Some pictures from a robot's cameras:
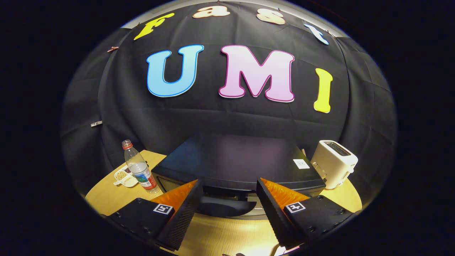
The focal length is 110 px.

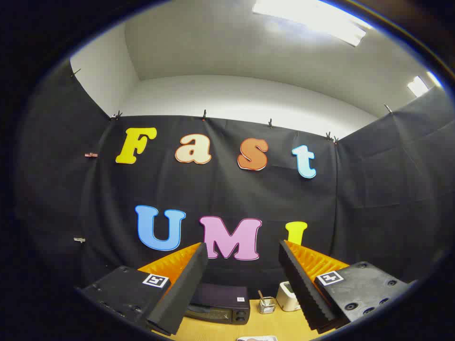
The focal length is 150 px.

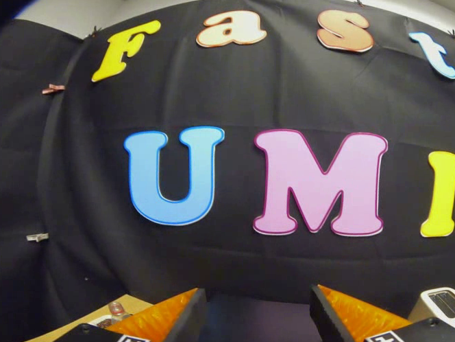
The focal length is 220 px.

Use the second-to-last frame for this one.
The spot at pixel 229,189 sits 86.2 centimetres from the camera.
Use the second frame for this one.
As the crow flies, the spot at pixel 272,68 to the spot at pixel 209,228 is 207.3 centimetres.
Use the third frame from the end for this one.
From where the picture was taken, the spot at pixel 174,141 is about 57.9 centimetres away.
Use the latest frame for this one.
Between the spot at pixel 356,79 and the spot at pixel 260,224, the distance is 55.4 centimetres.
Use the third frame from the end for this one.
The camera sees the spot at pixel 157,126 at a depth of 54.9 centimetres.
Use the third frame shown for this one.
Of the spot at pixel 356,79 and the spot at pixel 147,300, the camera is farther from the spot at pixel 147,300.
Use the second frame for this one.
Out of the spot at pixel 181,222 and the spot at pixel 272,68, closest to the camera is the spot at pixel 181,222.
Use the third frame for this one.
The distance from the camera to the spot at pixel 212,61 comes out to 61.9 centimetres.
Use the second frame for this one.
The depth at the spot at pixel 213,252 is 71.7 centimetres.
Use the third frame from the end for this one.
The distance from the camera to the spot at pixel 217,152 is 25.9 centimetres.
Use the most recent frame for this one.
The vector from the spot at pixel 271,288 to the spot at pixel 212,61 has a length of 79.3 centimetres.
